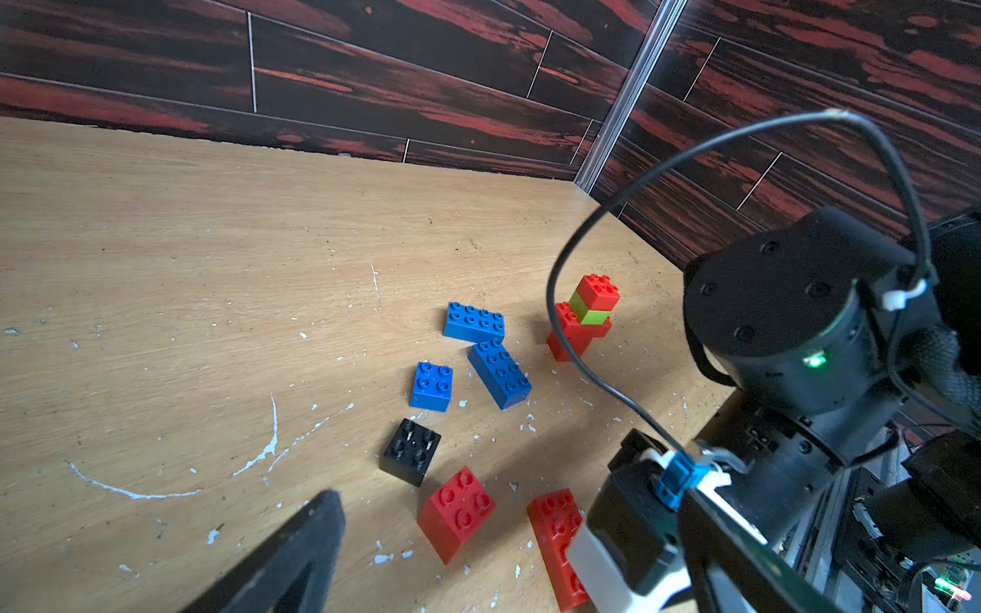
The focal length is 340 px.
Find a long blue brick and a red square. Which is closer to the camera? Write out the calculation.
Long blue brick: at (475, 324), depth ~ 35.3 cm
Red square: at (458, 509), depth ~ 21.0 cm
Depths: 21.0 < 35.3
Closer: red square
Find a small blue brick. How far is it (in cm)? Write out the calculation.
Position in the image: (506, 381)
Edge pixels: (481, 342), (518, 402)
Size in the image = sqrt((518 - 481)**2 + (402 - 342)**2) = 70 px
Real size ~ 6.3 cm
Depth = focal length * real size / size in the image = 340 * 6.3 / 70 = 30.6 cm
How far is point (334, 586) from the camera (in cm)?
19.4
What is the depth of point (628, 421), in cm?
37.0
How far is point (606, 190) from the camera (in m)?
0.897
